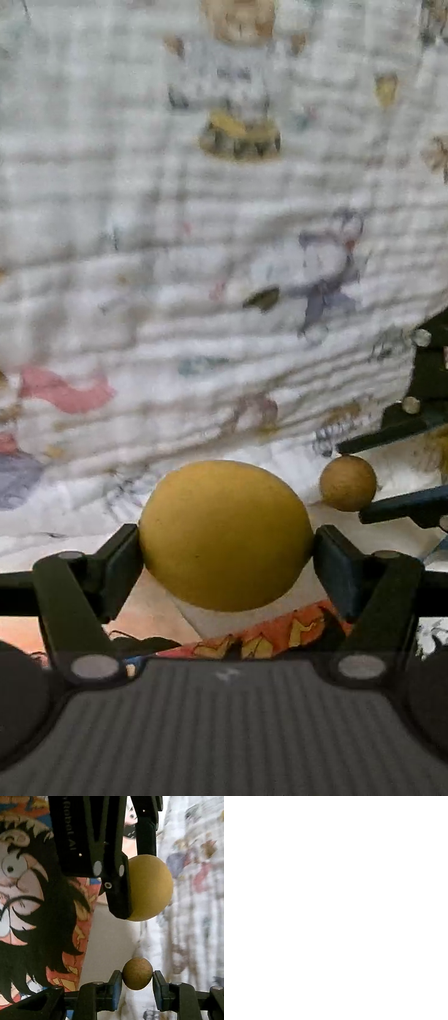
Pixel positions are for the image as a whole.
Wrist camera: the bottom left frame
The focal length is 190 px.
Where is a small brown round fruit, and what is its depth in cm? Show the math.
Pixel: (137, 973)
Edges: (125, 985), (148, 961)
Size in pixels = sqrt((148 - 125)**2 + (985 - 961)**2) = 33 px
True size ~ 2.8 cm
Depth = focal length * true size / size in pixels = 190 * 2.8 / 33 = 16.1 cm
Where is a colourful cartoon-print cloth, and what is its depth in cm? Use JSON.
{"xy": [8, 897], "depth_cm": 15.0}
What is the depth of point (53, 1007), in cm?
6.9
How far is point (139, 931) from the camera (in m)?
0.26
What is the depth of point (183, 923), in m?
0.22
